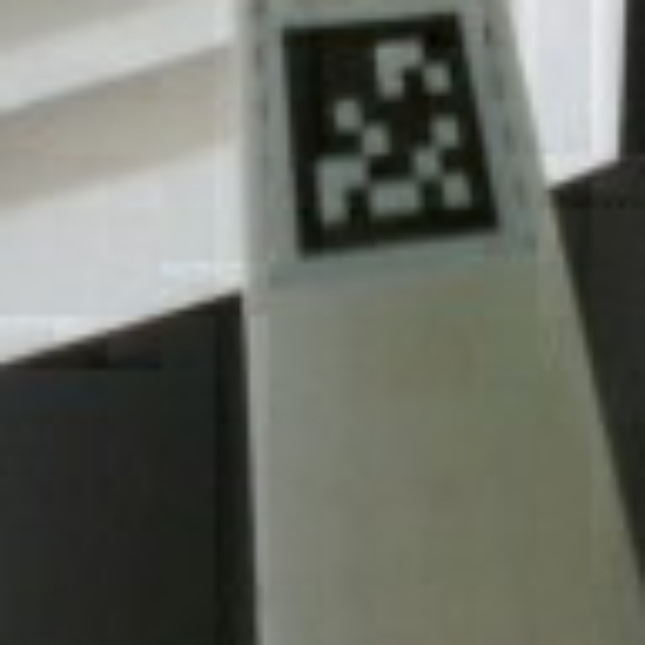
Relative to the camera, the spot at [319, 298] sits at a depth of 10.9 centimetres.
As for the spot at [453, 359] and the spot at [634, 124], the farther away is the spot at [634, 124].
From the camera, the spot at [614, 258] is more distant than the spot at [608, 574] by 16.0 centimetres.
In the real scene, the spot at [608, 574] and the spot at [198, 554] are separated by 19.6 centimetres, point to point.
